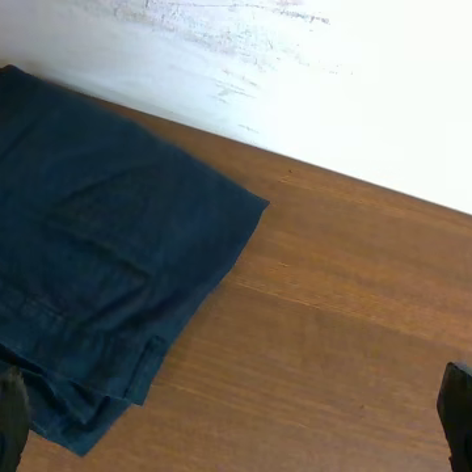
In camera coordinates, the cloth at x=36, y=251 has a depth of 339 millimetres.
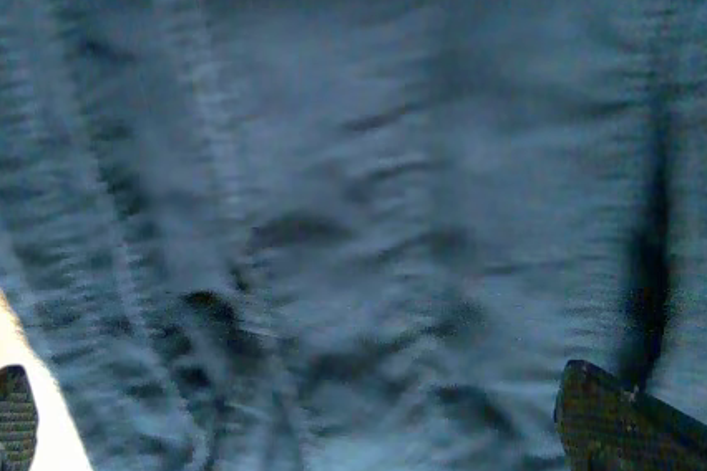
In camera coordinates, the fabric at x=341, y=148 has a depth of 133 millimetres.
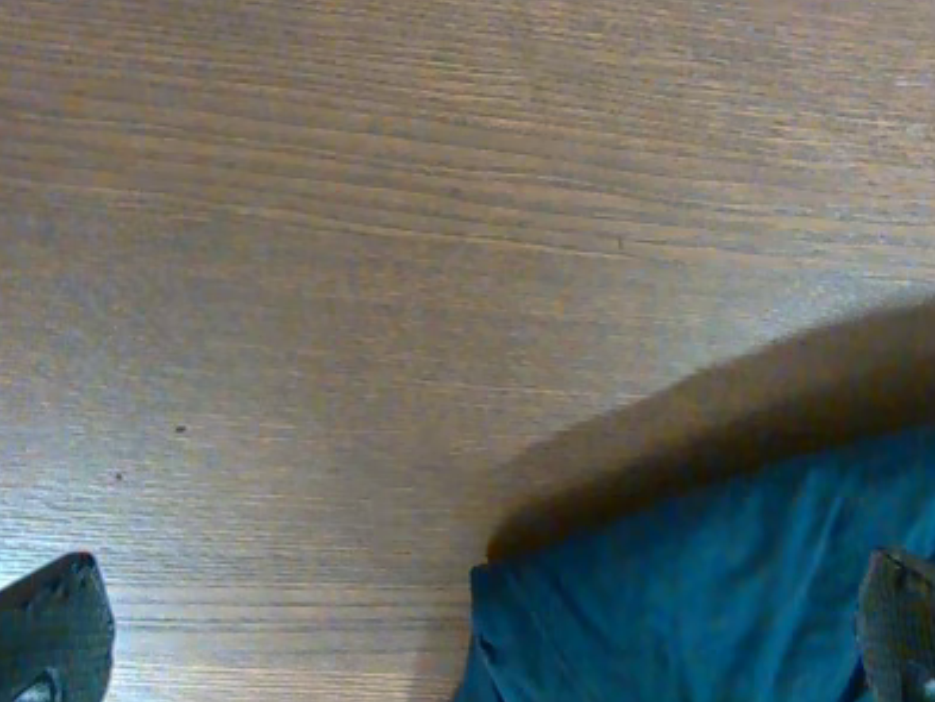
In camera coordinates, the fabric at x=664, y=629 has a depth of 277 millimetres.
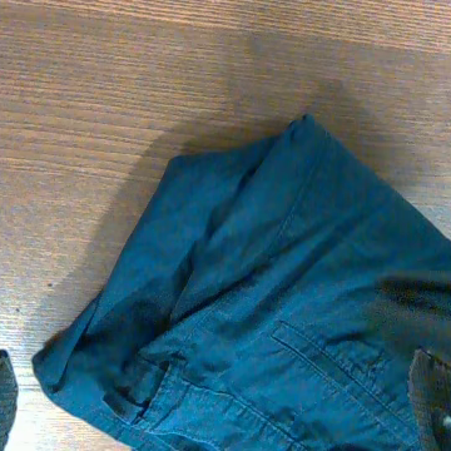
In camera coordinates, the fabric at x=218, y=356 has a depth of 268 millimetres.
